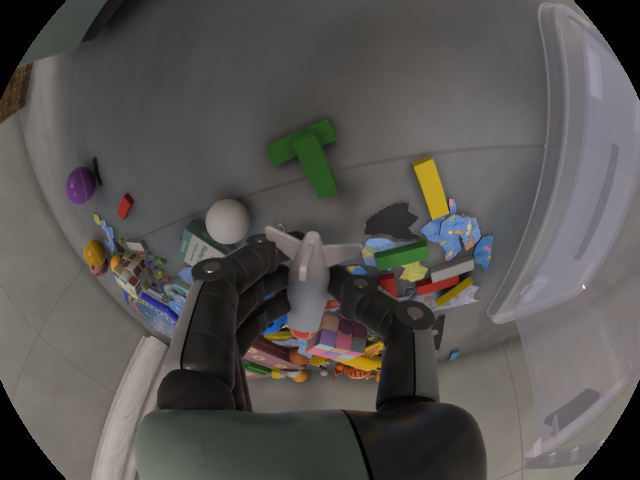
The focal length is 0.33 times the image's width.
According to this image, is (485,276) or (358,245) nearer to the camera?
(358,245)

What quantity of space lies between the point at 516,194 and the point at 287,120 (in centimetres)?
21.4

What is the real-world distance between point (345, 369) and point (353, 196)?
0.37 meters

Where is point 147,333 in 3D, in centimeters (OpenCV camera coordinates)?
(-71.2, 38.6, 60.1)

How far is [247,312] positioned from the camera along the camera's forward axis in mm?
97

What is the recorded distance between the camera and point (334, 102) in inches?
4.82

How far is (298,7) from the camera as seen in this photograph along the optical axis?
0.08 m

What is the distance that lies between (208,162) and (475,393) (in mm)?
597

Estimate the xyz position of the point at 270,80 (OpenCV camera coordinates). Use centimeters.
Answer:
(-3.5, -11.2, 11.5)

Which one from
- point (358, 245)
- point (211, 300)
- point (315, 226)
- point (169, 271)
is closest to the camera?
point (211, 300)

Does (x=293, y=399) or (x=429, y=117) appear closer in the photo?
(x=429, y=117)

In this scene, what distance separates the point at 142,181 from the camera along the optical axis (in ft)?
0.58

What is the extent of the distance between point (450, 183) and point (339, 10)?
15.5 centimetres

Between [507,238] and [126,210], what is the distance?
467 mm

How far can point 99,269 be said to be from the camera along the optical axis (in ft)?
0.92

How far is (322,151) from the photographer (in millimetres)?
130

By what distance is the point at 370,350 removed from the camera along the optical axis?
11.59 inches

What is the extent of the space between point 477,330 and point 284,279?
0.37 metres

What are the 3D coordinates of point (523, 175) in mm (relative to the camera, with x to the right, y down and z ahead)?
(186, -59, 122)

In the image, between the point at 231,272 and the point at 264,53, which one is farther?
the point at 264,53

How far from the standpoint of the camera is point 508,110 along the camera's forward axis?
0.309 feet

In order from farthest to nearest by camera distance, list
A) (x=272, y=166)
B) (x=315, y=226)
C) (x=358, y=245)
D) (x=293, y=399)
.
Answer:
(x=293, y=399) → (x=315, y=226) → (x=272, y=166) → (x=358, y=245)

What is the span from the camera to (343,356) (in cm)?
22.7
